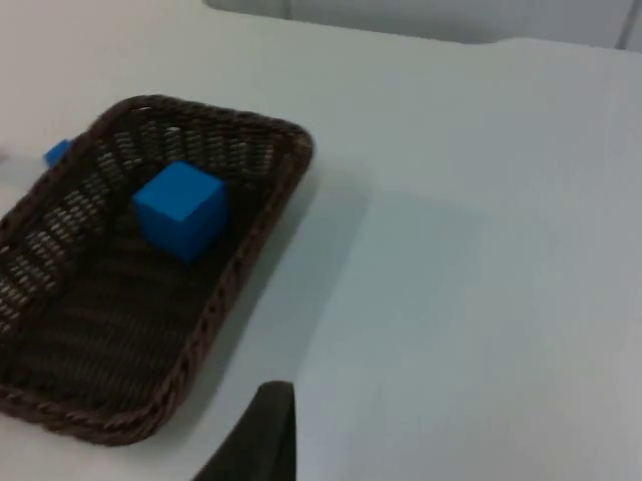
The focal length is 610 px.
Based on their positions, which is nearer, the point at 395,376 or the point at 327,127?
the point at 395,376

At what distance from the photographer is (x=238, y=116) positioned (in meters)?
0.53

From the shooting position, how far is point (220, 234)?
0.52 metres

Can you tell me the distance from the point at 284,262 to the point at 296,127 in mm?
116

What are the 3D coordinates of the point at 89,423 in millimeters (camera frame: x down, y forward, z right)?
(94, 351, -131)

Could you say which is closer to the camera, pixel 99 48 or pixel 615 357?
pixel 615 357

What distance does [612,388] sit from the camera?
1.395ft

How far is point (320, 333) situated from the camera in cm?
46.5

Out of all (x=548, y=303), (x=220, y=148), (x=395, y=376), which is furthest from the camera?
(x=220, y=148)

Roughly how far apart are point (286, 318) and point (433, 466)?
155 millimetres

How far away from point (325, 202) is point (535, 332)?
0.21 metres

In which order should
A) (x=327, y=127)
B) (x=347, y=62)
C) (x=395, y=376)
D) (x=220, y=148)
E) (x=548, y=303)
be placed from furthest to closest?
(x=347, y=62)
(x=327, y=127)
(x=220, y=148)
(x=548, y=303)
(x=395, y=376)

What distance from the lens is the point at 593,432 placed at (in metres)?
0.41

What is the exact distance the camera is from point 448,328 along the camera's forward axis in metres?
0.46

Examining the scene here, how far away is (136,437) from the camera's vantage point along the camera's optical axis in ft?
1.15

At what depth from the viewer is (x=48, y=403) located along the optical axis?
1.198 feet

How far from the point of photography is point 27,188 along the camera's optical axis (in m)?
0.59

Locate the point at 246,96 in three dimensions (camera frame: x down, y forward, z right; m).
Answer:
(-0.177, 0.670, -0.080)

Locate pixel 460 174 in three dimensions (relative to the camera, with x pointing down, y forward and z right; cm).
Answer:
(-7.8, 57.3, 13.2)

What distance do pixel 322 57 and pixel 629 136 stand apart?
0.34 metres

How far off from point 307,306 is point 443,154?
21.9 centimetres

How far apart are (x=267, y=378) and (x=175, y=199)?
6.04 inches
